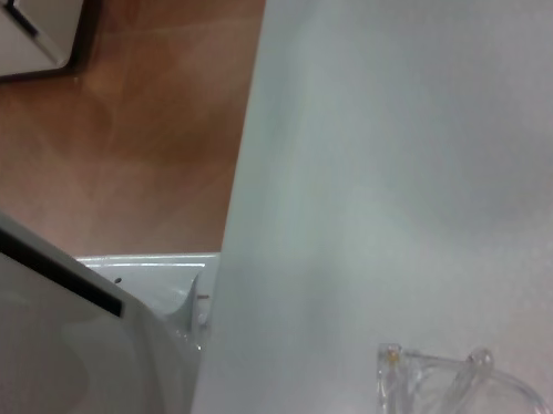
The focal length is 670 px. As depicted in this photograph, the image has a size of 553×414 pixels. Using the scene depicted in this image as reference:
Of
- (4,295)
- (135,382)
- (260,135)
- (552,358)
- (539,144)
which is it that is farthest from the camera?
(135,382)

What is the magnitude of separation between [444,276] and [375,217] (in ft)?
0.108

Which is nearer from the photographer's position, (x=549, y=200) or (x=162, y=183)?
(x=549, y=200)

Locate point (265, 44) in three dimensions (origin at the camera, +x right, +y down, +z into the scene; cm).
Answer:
(-0.5, -6.9, 28.8)

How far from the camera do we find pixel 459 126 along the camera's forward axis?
9.86 inches

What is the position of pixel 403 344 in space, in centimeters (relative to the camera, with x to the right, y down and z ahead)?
(4.3, 4.6, 22.4)

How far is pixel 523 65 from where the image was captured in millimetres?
253

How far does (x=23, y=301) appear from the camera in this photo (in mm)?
505

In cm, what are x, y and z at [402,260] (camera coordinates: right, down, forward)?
(4.4, 1.9, 23.6)

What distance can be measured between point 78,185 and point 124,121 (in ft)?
0.447

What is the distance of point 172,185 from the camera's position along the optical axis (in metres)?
1.088

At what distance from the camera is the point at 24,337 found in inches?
19.84

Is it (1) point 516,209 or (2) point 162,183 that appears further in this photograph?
(2) point 162,183

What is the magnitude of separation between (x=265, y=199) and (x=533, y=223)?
0.096m

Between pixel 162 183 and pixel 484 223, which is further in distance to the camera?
pixel 162 183

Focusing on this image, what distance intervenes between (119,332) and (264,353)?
415 mm

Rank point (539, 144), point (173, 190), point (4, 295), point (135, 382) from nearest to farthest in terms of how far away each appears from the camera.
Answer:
point (539, 144)
point (4, 295)
point (135, 382)
point (173, 190)

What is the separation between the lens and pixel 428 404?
0.707 ft

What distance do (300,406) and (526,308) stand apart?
81 millimetres

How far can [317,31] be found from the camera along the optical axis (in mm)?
284

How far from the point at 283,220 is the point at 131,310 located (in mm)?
425

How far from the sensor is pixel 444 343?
22.2 cm

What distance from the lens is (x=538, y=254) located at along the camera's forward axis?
22.5 centimetres
